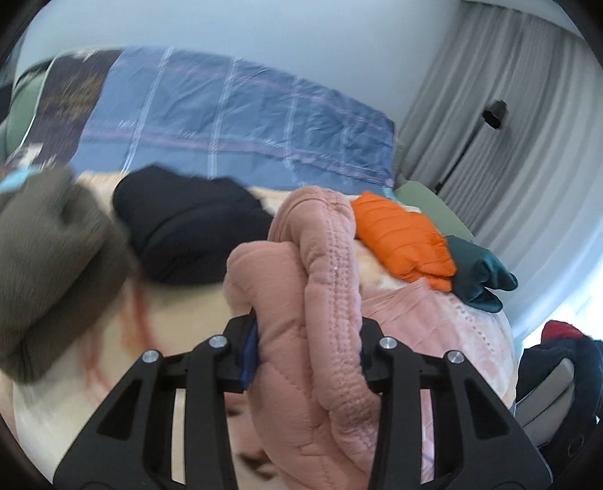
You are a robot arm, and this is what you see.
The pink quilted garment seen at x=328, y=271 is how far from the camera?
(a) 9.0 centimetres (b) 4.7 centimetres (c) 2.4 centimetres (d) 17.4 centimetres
a

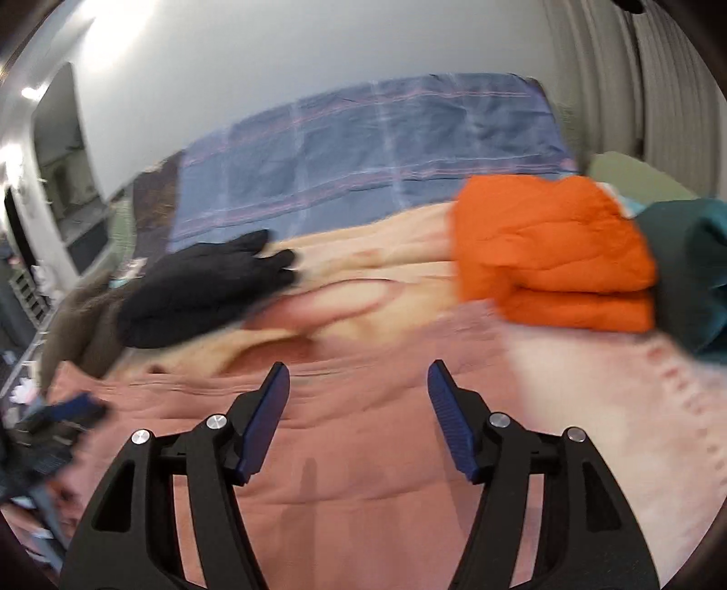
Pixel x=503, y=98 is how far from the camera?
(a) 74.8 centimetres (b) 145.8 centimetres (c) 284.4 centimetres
a

